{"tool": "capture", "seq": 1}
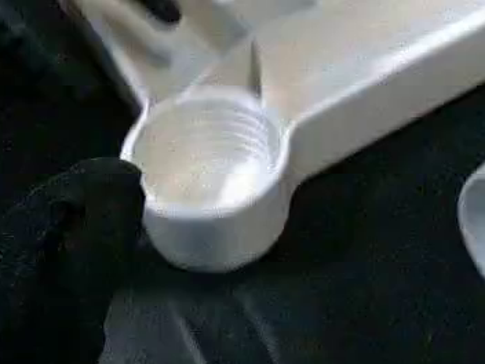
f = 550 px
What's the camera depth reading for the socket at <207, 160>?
approx. 8.0 inches
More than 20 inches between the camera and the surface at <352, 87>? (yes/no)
no
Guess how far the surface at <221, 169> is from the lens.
approx. 7.9 inches
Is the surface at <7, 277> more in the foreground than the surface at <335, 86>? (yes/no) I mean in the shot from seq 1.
yes
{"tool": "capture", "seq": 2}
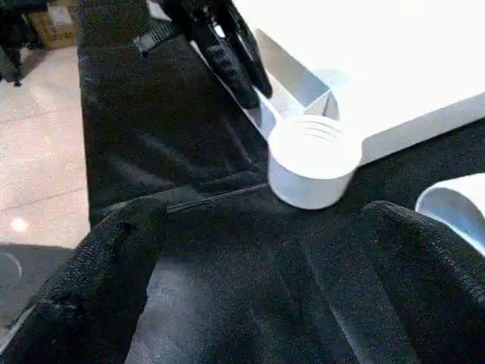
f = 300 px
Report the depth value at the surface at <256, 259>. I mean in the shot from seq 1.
approx. 8.2 inches
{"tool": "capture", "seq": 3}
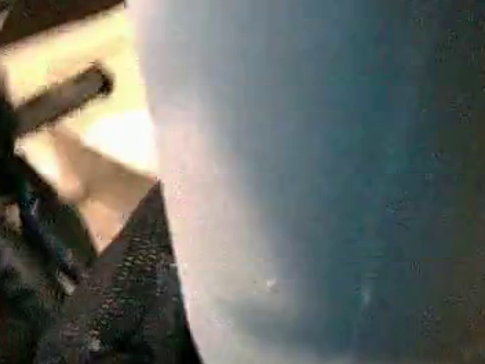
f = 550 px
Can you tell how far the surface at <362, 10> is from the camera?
approx. 1.5 inches
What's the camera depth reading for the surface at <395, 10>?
approx. 1.5 inches
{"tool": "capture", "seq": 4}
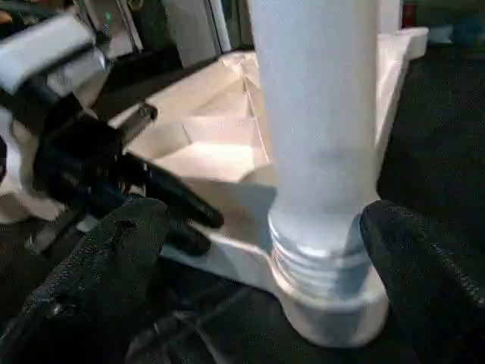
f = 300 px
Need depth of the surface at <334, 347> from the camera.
approx. 5.7 inches
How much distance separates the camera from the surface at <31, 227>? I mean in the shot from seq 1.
approx. 2.9 inches
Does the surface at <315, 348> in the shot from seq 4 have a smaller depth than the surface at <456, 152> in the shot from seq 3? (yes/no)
no
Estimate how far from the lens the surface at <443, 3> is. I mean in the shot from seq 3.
approx. 1.5 inches
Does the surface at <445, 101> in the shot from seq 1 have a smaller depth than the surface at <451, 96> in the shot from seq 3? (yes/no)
no
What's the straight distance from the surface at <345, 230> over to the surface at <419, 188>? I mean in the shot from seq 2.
approx. 3.0 inches
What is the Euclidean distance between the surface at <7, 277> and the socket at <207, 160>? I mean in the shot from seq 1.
approx. 5.5 inches
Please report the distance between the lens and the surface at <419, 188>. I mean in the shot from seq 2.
approx. 9.0 inches
